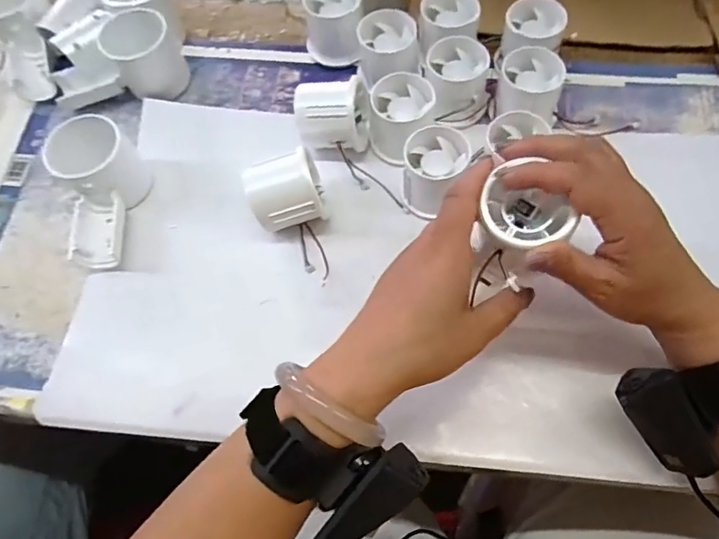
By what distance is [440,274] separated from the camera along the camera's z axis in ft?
0.858

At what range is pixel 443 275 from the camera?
0.857ft

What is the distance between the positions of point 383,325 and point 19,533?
18.65 inches

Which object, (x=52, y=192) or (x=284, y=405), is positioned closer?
(x=284, y=405)

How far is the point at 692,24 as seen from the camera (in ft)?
1.547

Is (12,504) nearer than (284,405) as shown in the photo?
No

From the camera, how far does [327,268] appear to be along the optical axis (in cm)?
40.2

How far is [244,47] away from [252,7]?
0.192 ft

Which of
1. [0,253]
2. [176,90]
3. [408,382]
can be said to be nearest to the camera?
[408,382]

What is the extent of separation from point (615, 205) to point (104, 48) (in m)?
0.429

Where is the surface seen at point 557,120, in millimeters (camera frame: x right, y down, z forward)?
(174, -130, 432)

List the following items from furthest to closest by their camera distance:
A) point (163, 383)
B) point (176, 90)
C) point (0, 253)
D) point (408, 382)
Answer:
1. point (176, 90)
2. point (0, 253)
3. point (163, 383)
4. point (408, 382)

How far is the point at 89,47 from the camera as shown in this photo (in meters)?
0.474

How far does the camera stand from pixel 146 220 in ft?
1.436

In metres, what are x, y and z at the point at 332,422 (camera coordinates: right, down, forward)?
(-0.013, 0.078, 0.250)

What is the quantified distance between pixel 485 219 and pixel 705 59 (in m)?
0.330

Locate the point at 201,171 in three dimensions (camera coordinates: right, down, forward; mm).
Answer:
(-134, -83, 451)

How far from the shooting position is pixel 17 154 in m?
0.490

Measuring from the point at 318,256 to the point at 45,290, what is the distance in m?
0.218

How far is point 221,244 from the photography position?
16.62 inches

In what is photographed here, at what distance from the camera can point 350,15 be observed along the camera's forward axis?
17.97 inches

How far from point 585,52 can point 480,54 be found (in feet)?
0.407
